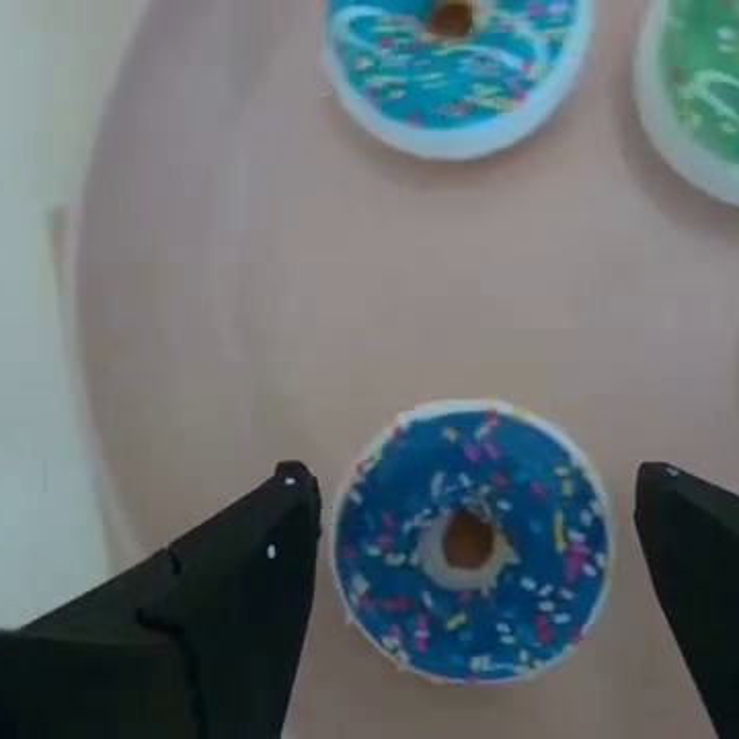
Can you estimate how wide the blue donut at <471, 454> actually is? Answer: 0.046 meters
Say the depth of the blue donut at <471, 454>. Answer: 0.111 meters
